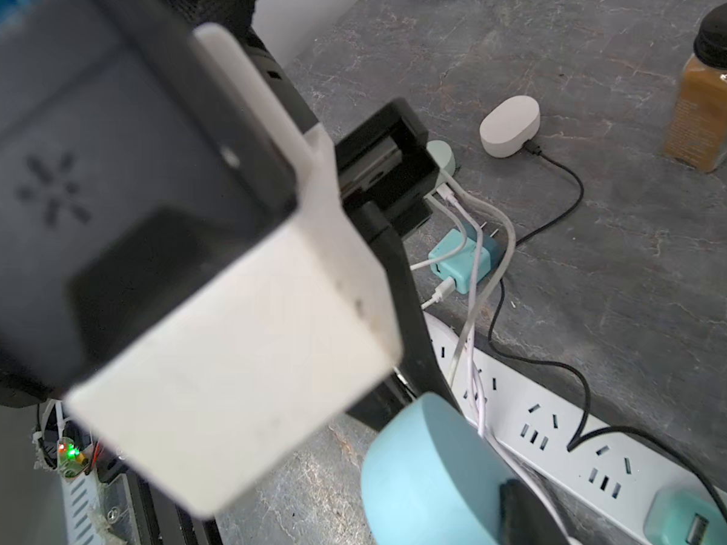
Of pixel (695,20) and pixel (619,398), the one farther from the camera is pixel (695,20).
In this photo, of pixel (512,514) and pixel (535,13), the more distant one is pixel (535,13).
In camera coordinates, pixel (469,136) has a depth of 401 millimeters.
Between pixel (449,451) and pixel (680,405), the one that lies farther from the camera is pixel (680,405).
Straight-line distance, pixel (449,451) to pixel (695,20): 571 millimeters.
